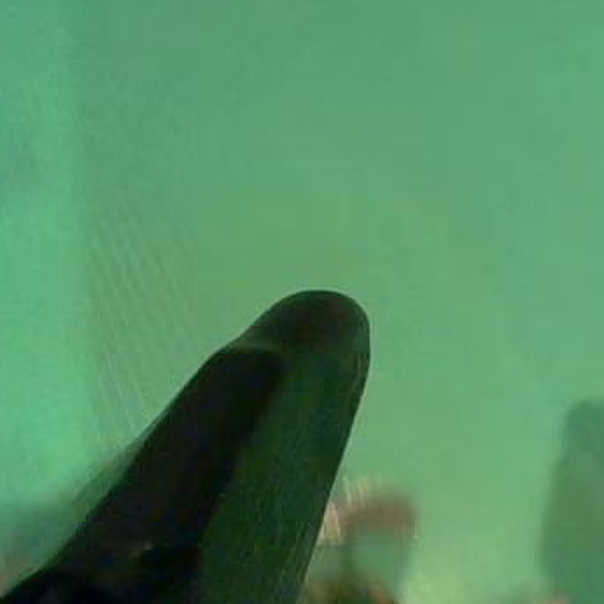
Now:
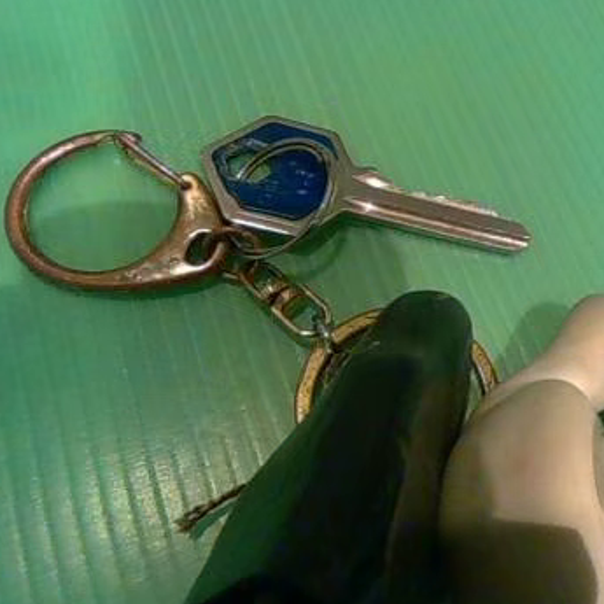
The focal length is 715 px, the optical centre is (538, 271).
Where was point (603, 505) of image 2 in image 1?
out of view
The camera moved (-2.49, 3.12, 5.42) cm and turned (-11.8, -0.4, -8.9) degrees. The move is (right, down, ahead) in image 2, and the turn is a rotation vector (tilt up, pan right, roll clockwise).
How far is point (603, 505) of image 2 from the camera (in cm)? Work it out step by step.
Same point in image 1: out of view, so can't triangulate
Estimated depth ≈ 7.7 cm
